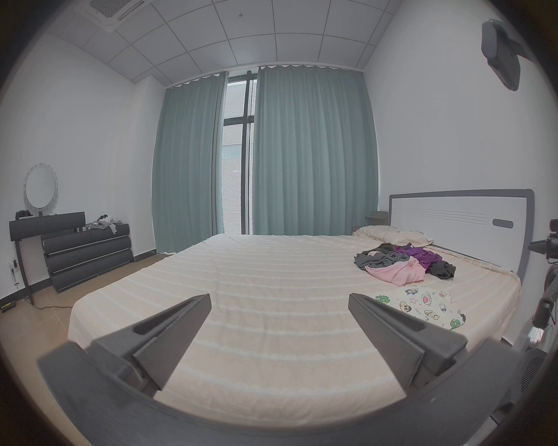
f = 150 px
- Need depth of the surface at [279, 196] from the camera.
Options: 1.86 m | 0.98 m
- 1.86 m
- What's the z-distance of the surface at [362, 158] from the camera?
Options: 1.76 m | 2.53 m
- 1.76 m
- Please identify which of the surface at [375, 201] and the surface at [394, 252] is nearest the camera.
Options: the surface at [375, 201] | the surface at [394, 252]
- the surface at [394, 252]
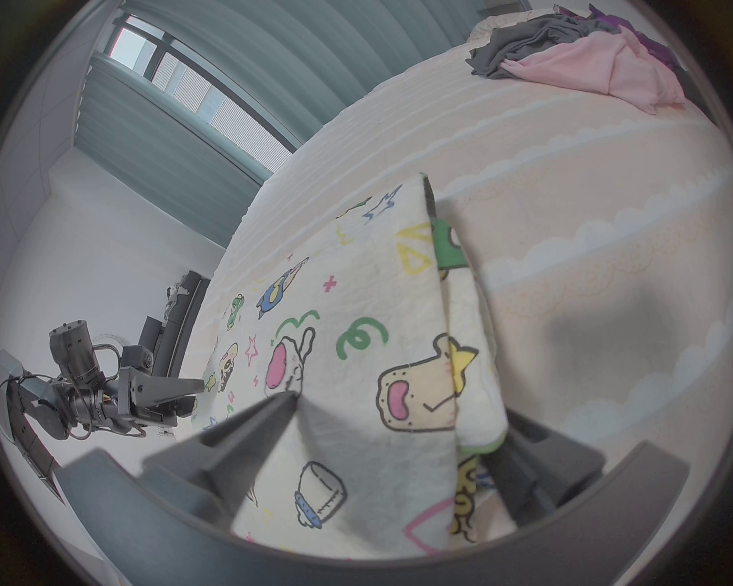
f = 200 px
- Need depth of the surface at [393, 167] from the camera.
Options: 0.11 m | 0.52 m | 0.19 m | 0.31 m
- 0.19 m
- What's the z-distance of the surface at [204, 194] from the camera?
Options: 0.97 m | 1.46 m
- 1.46 m
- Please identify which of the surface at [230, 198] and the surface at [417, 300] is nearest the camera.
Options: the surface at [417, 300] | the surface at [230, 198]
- the surface at [417, 300]
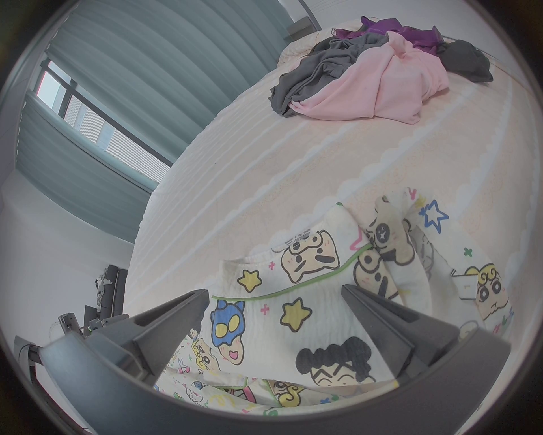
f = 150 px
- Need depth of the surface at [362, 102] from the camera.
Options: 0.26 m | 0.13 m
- 0.13 m
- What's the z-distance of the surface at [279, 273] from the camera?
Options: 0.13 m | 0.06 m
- 0.13 m
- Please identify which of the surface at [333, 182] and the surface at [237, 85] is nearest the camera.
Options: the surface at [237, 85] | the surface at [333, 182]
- the surface at [333, 182]
